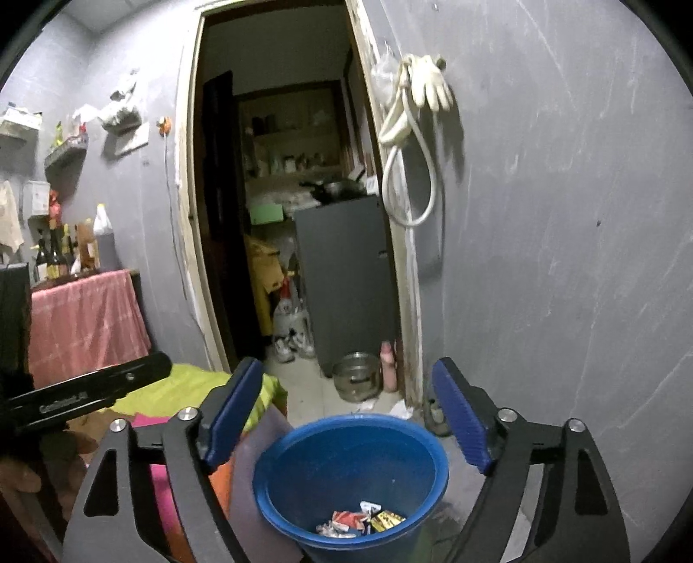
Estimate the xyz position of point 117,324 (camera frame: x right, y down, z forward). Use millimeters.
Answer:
(-672, 109, 574)

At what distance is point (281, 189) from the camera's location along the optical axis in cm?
195.9

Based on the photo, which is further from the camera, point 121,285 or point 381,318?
point 381,318

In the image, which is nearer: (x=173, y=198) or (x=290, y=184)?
(x=173, y=198)

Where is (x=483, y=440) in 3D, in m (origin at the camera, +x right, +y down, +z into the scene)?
(0.044, 0.048, 0.065)

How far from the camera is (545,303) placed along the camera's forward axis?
1.327ft

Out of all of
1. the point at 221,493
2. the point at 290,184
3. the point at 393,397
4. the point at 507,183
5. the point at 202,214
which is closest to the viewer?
the point at 221,493

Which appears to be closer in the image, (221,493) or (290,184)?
(221,493)

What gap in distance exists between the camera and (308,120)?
1.88 m

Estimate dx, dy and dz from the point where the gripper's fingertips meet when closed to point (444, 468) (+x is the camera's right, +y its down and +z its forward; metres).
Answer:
(0.129, 0.195, 0.138)

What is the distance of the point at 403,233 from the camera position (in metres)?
0.85

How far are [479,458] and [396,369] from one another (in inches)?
43.55

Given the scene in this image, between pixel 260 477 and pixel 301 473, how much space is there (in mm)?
109

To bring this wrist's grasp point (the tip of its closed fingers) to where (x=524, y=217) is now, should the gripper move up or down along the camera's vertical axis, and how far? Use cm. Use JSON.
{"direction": "up", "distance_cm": 17.6}

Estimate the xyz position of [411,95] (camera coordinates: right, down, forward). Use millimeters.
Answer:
(199, -562, 609)

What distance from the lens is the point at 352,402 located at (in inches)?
42.85

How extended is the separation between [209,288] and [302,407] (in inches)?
25.68

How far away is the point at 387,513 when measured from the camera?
395mm

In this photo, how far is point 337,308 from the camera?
1242 millimetres

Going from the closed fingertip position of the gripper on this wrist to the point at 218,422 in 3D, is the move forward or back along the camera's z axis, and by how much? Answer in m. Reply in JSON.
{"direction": "back", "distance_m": 0.055}

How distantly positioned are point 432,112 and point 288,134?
5.232 ft

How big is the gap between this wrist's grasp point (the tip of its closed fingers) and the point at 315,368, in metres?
1.39

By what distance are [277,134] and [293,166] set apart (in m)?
0.33

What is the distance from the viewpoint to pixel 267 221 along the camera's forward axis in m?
1.86

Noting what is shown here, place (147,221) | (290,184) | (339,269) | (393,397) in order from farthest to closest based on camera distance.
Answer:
(290,184)
(339,269)
(393,397)
(147,221)

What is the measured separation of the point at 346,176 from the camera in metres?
1.97

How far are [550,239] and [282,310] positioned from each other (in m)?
1.58
